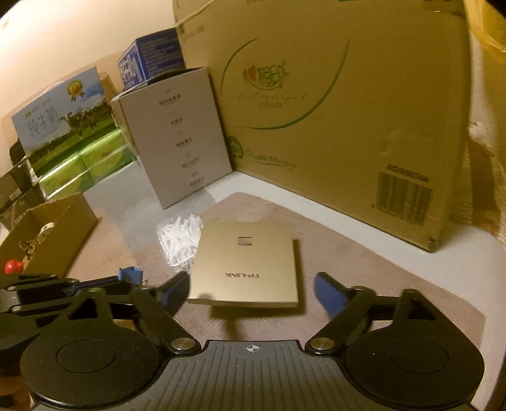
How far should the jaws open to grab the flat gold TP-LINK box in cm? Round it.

9 cm.

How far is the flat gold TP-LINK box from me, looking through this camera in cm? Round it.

20 cm.

